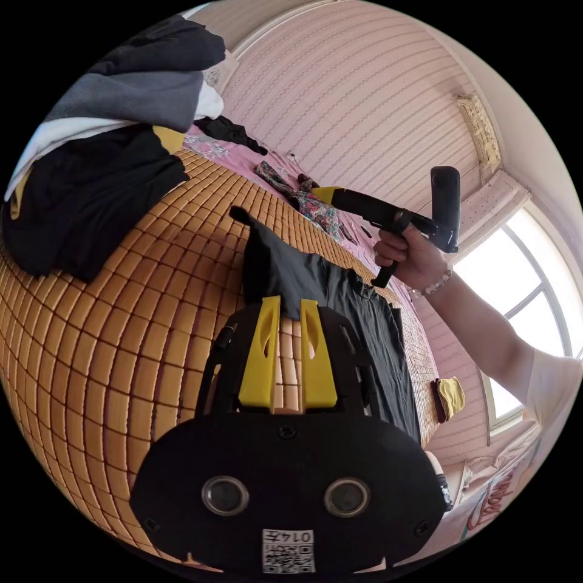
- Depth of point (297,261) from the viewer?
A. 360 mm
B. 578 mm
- A
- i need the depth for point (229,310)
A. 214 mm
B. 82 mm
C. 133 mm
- A
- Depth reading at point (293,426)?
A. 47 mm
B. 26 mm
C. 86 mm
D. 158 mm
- A
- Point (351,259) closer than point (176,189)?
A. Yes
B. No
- B
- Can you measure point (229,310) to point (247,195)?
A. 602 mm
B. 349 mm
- B
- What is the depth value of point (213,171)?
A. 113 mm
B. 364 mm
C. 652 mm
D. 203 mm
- B
